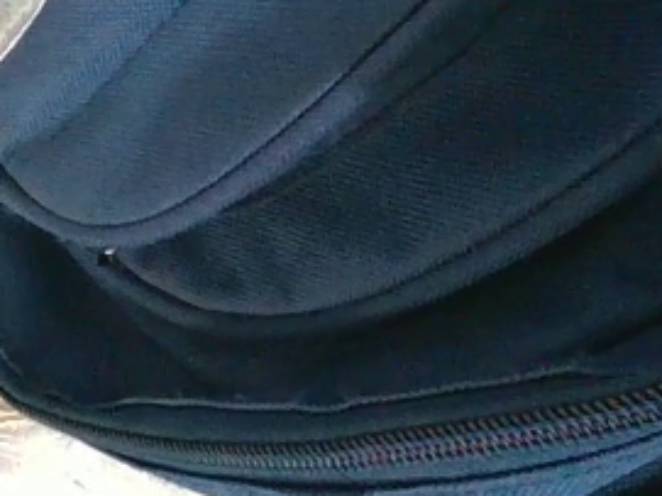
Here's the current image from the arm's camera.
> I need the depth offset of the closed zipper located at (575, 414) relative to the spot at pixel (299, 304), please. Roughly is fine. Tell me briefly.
-3 cm, approximately.
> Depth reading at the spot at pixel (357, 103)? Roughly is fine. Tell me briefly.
13 cm from the camera.
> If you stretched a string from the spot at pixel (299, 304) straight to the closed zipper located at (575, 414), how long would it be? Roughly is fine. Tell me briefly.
About 5 cm, straight-line.
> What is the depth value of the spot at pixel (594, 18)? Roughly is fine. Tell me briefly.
Looks like 12 cm.
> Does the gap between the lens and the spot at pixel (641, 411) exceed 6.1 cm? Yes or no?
Yes
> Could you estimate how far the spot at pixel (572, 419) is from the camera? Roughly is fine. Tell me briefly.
Estimated at 12 cm.
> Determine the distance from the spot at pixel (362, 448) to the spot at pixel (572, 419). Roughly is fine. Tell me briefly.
They're about 3 cm apart.
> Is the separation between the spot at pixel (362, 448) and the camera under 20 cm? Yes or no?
Yes
